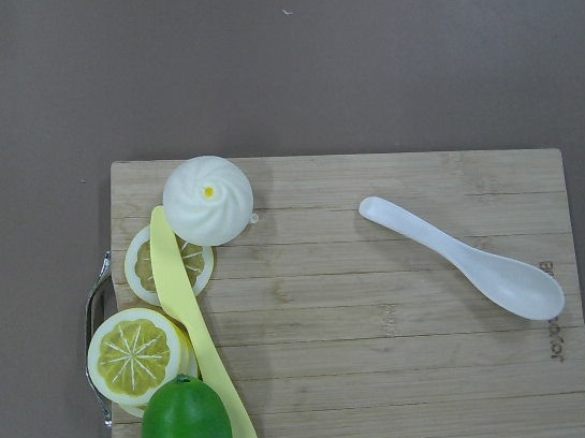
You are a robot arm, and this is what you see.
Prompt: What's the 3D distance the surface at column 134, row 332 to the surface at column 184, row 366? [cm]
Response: 4 centimetres

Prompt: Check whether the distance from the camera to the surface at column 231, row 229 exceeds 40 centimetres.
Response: no

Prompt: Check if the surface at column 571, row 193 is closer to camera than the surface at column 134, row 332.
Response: no

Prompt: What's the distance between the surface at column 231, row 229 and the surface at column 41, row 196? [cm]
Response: 15 centimetres

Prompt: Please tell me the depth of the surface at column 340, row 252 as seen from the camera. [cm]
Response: 35 centimetres

